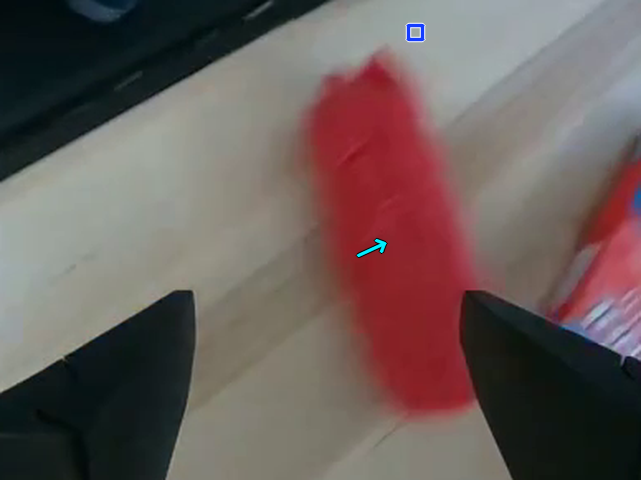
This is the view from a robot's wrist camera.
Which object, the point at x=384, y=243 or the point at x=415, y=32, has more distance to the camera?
The more distant is the point at x=415, y=32.

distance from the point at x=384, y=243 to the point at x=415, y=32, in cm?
Around 10.1 centimetres, point to point.

